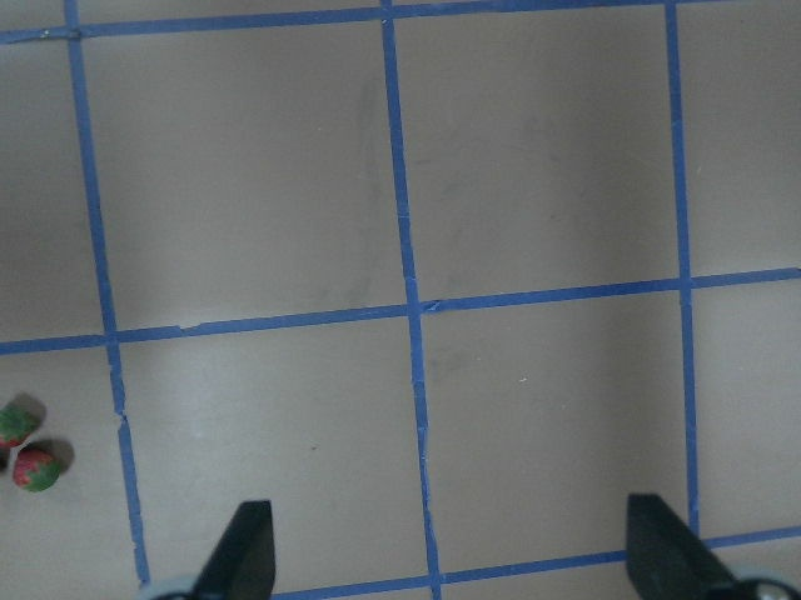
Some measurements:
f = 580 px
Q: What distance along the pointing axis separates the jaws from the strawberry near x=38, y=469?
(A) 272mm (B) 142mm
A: A
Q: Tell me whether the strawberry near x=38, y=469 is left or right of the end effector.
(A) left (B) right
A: A
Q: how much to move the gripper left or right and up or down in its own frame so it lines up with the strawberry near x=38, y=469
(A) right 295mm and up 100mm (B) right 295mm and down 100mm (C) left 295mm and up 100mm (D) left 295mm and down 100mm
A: D
